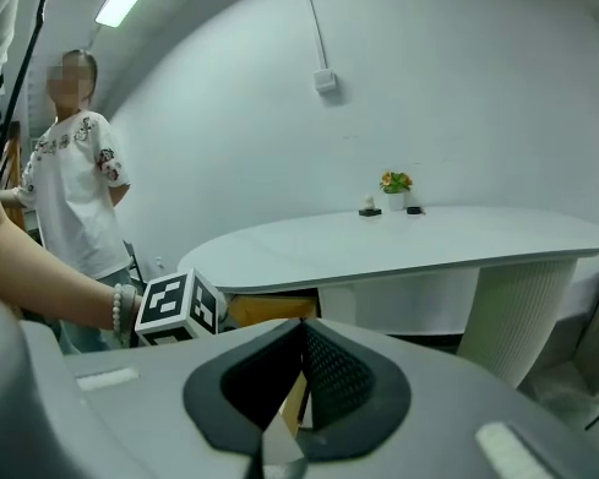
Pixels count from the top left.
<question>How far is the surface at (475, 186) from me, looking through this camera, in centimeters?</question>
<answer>52.0</answer>
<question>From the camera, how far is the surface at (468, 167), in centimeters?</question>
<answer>51.3</answer>
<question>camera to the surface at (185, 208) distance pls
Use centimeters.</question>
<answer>114.9</answer>
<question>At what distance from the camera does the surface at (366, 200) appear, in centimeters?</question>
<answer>60.7</answer>
